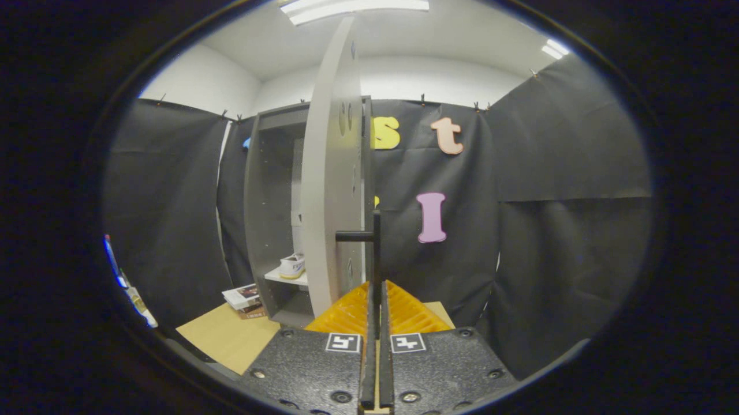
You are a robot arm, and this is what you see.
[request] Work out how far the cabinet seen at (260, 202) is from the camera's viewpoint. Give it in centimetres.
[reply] The cabinet seen at (260, 202) sits about 54.0cm away.
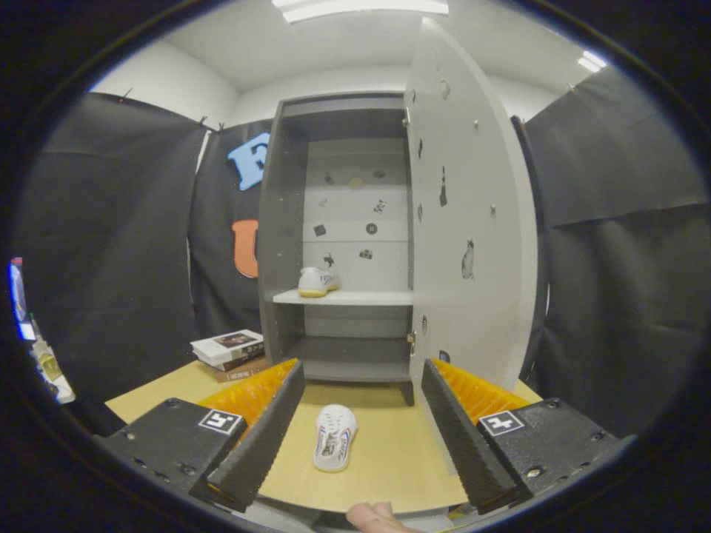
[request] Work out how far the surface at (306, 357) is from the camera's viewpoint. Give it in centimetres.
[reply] The surface at (306, 357) sits about 59.6cm away.
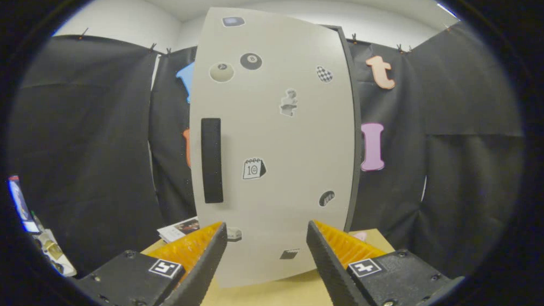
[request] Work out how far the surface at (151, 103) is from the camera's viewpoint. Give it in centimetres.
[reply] The surface at (151, 103) sits about 93.0cm away.
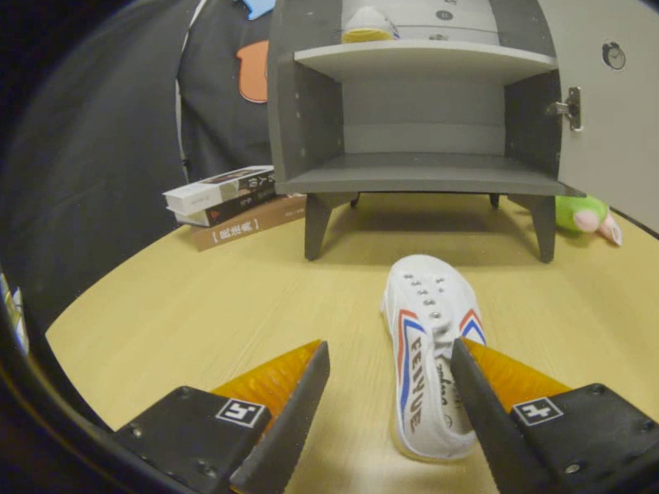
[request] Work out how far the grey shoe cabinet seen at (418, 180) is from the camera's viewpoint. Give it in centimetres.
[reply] The grey shoe cabinet seen at (418, 180) sits about 27.4cm away.
